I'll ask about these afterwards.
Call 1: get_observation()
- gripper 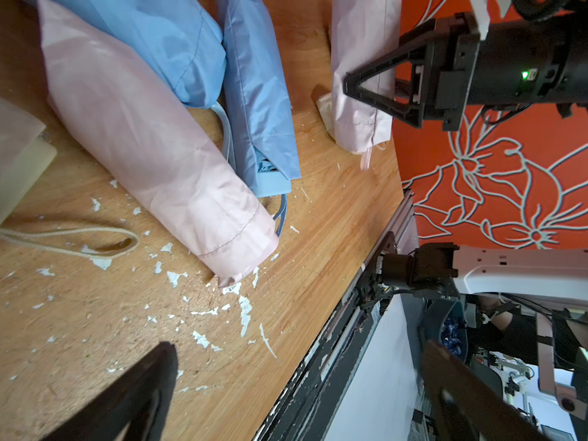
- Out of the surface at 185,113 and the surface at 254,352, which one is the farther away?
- The surface at 254,352
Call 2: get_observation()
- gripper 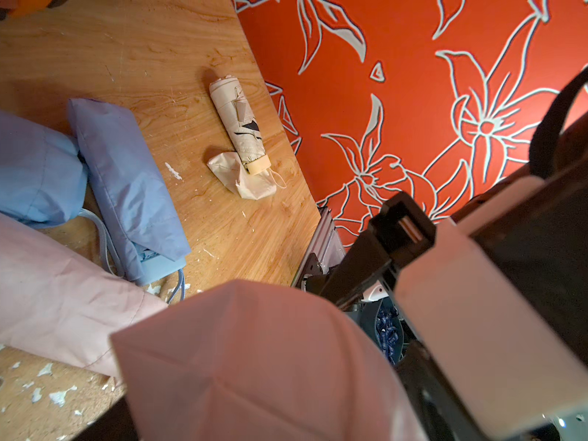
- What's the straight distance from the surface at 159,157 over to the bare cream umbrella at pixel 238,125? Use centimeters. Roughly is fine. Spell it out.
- Fifteen centimetres
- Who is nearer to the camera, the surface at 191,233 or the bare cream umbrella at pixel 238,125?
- The surface at 191,233
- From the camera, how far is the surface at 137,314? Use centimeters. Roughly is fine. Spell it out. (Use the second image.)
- Twenty-two centimetres
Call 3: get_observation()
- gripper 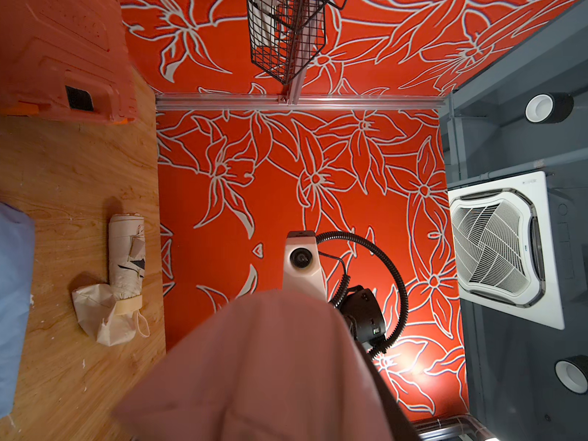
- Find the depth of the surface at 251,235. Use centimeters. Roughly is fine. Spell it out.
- Seventy-eight centimetres
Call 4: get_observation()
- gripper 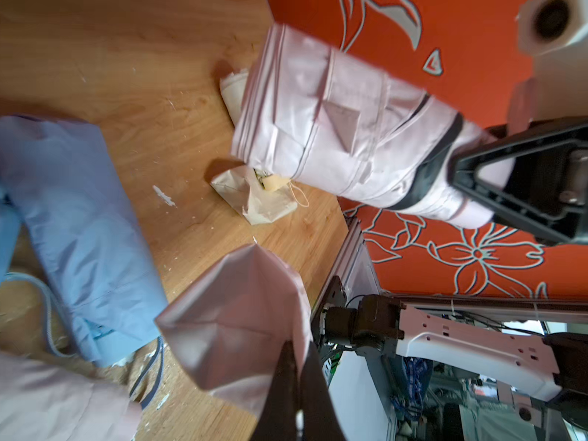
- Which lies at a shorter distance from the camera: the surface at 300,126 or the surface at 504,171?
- The surface at 300,126
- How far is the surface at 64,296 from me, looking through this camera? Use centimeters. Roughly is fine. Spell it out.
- Seventeen centimetres
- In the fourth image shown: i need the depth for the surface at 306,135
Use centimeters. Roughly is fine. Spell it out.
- Twelve centimetres
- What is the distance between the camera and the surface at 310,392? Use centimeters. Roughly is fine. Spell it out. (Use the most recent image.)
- Seven centimetres
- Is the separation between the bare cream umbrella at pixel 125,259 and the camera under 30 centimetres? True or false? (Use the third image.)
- False
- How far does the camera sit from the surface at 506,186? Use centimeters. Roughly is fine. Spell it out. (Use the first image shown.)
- Fifty-nine centimetres
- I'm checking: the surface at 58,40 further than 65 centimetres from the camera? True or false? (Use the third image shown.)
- False
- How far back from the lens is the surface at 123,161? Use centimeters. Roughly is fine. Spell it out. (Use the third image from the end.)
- Twenty-three centimetres
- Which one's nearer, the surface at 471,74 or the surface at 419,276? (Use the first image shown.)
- The surface at 471,74
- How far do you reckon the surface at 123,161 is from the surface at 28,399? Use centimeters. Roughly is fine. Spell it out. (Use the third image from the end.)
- Nineteen centimetres
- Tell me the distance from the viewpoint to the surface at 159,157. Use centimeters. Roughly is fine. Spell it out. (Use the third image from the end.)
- Thirty-two centimetres
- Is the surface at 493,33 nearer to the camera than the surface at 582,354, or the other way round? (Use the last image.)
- The surface at 582,354
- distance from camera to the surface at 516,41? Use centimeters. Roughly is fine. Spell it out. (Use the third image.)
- Fifty-seven centimetres
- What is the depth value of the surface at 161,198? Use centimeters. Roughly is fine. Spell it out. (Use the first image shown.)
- Seventeen centimetres
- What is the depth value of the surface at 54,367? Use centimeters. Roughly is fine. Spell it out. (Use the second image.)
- Twenty-one centimetres
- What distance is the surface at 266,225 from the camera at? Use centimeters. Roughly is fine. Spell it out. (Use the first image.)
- Twenty-two centimetres
